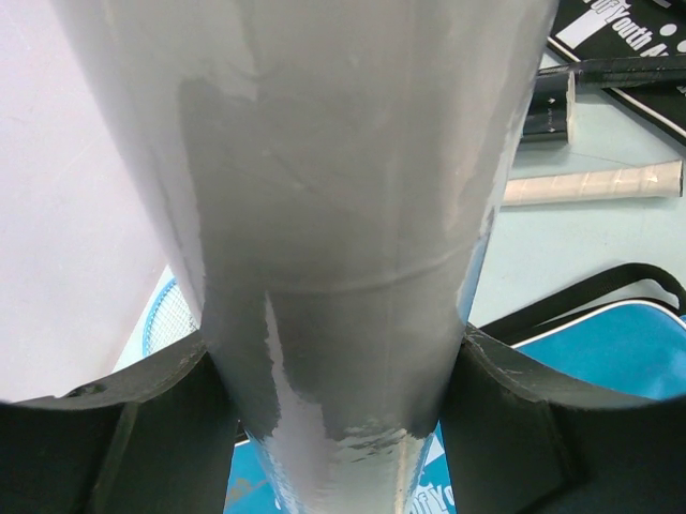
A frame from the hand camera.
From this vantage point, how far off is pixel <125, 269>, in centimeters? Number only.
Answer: 66.4
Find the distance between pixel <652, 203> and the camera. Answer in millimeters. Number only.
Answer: 358
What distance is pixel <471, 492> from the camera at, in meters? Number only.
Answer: 0.098
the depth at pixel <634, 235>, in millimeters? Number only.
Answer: 358
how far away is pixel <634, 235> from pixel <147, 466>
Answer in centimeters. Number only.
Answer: 40.8
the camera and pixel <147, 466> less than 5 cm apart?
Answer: no
